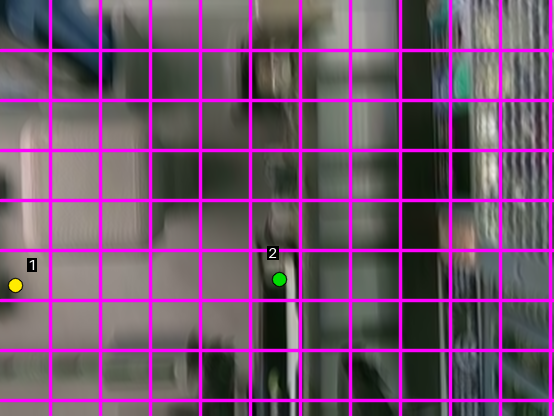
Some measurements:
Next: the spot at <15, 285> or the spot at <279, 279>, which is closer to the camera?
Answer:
The spot at <279, 279>.
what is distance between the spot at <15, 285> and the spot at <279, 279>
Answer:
5 inches.
